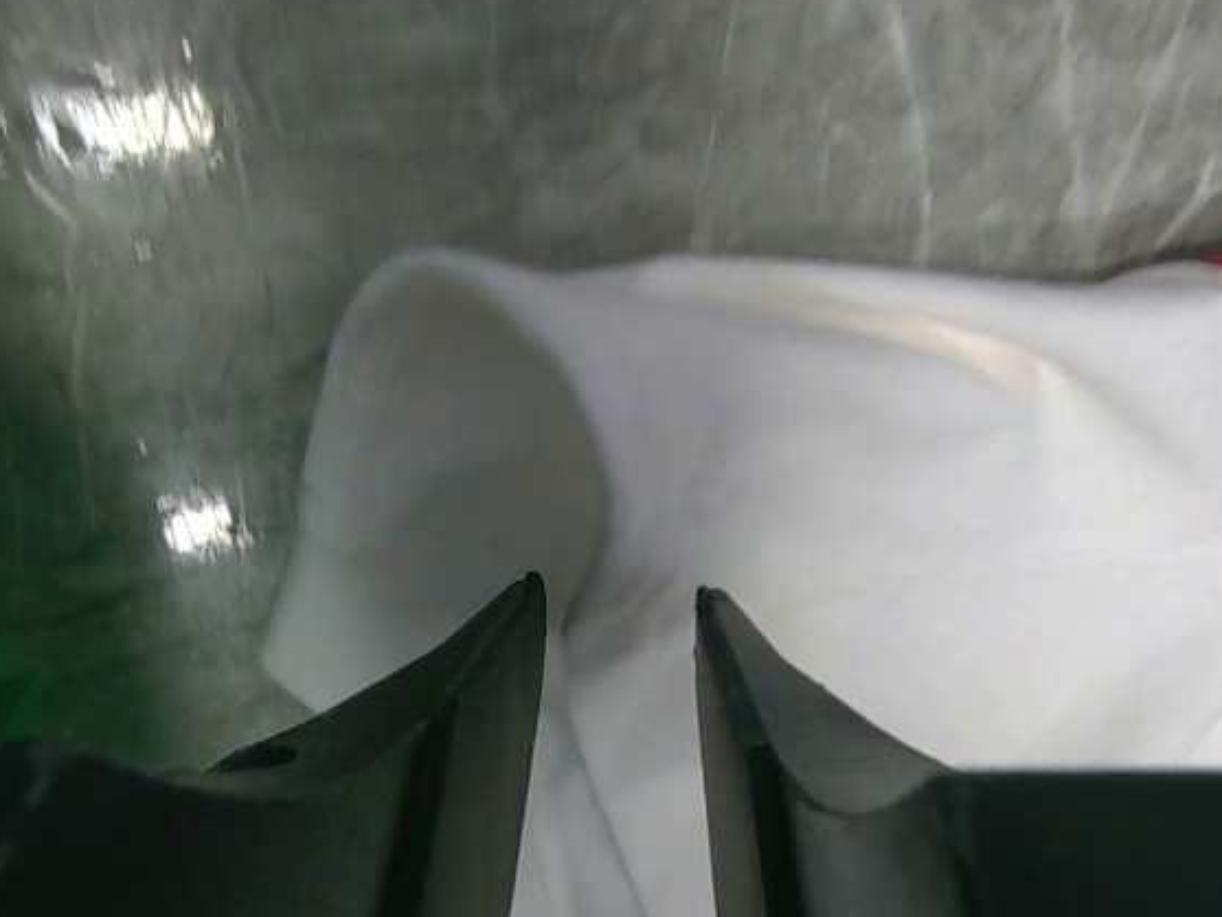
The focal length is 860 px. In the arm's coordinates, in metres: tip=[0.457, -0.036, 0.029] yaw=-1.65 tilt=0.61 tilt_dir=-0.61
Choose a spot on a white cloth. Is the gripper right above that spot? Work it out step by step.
White cloth: pixel (1043, 523)
Spot straight below the gripper: (598, 572)
Error right in the picture: about 0.102 m
Error up in the picture: about -0.002 m
Picture right, in the arm's axes = (cos(yaw), sin(yaw)) = (cos(-1.65), sin(-1.65)) = (-0.079, -0.997)
Picture up, in the arm's axes = (-sin(yaw), cos(yaw)) = (0.997, -0.079)
Move = error right * picture right + error up * picture up = 0.102 * (-0.079, -0.997) + (-0.002) * (0.997, -0.079) = (-0.010, -0.102) m
New position = tip + move = (0.457, -0.036) + (-0.010, -0.102) = (0.447, -0.138) m
Length of the move = sqrt((-0.010)^2 + (-0.102)^2) = 0.102 m
Lined up (within 0.02 m)? 0.102 >= 0.02, so no
